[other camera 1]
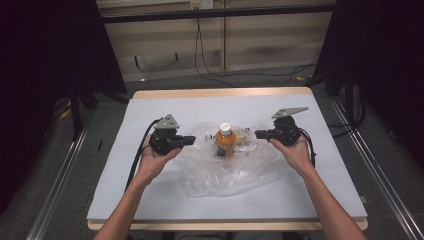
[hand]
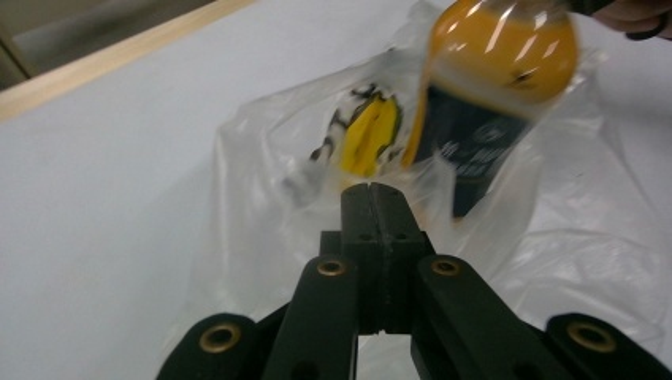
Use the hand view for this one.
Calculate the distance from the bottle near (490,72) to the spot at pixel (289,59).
9.7 inches.
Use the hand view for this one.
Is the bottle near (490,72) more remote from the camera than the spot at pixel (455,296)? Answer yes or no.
Yes.
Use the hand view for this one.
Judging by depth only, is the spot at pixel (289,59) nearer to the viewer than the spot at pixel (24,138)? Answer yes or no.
No.
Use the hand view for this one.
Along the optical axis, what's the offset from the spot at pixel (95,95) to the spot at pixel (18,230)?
-3.0 inches.
